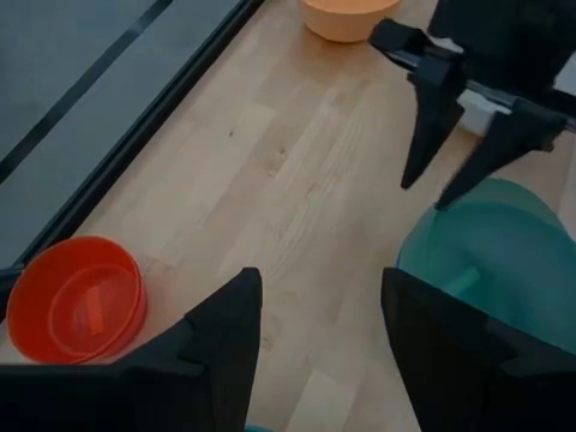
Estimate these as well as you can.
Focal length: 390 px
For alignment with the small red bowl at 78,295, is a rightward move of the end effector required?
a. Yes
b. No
b
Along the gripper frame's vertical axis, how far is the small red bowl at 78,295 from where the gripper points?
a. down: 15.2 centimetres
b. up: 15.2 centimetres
a
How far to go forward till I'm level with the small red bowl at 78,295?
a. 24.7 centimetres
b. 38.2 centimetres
a
